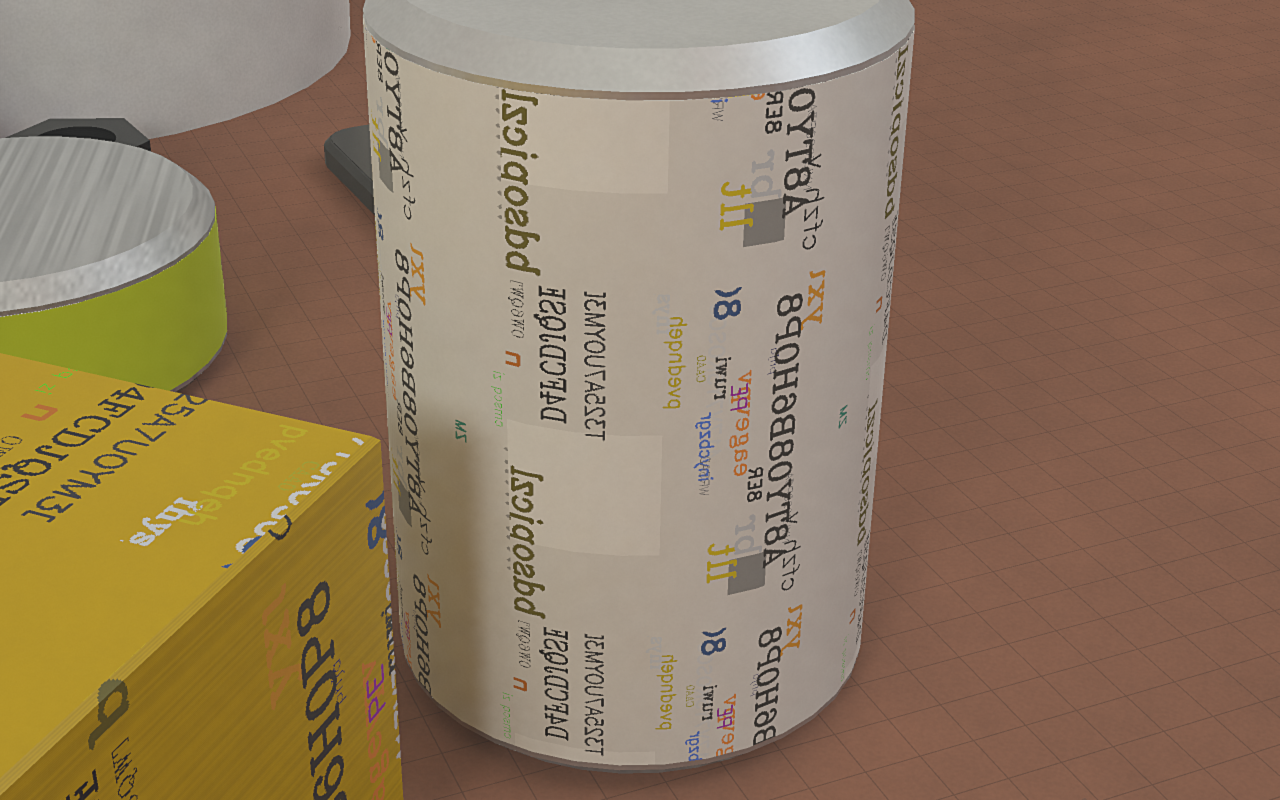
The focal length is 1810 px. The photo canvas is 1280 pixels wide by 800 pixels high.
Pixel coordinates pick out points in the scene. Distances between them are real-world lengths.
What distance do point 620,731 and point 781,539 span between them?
0.120 feet

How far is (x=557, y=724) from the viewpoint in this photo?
260 mm

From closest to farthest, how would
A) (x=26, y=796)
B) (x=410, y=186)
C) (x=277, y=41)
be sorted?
(x=26, y=796) → (x=410, y=186) → (x=277, y=41)

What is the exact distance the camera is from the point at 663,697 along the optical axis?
25.6 cm

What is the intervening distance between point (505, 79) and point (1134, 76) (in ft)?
1.247

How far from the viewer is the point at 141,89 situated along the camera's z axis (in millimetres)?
487

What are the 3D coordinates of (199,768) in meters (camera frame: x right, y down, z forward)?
(-0.046, 0.038, 0.189)

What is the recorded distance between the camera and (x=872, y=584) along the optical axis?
31.1cm

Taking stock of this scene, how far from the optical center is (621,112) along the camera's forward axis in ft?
0.702

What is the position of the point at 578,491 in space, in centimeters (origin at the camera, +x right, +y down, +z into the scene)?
(-0.8, 1.2, 24.0)

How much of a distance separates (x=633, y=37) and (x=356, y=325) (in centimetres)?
19.0

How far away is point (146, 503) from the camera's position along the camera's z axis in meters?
0.199

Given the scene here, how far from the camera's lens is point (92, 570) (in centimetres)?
18.7

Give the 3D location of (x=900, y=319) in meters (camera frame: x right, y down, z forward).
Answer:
(0.058, -0.018, 0.402)

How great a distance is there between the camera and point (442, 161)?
0.227m

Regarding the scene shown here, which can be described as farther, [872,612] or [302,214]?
[302,214]

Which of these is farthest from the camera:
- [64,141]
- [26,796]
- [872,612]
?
[64,141]

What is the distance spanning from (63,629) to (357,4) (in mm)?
458

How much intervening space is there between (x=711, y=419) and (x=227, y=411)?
61 millimetres

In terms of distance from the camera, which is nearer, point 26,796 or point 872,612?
point 26,796

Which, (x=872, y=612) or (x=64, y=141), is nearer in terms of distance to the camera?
(x=872, y=612)

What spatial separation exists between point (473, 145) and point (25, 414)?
6.2 cm

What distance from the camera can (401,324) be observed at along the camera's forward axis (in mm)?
248
